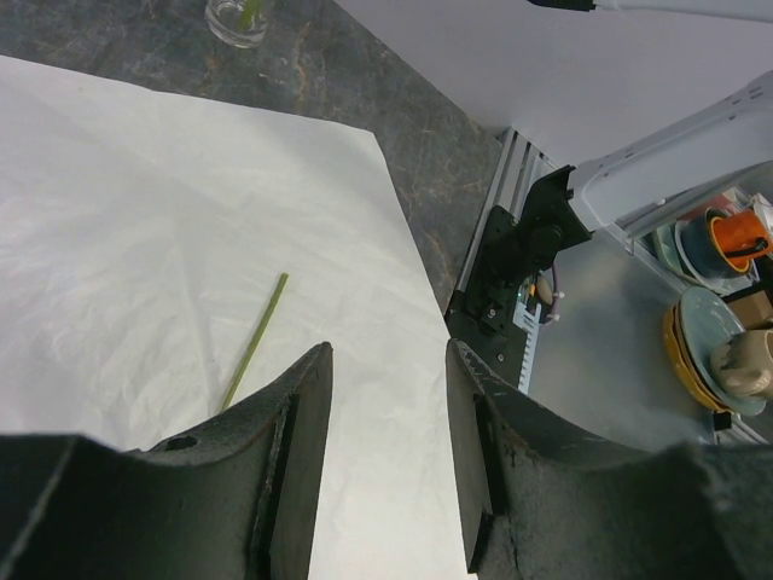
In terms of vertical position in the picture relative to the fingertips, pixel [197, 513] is further down.
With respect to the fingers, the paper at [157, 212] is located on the left.
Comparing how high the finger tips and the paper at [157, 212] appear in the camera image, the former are lower.
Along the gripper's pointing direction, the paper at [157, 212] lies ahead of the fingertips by 0.23 meters.
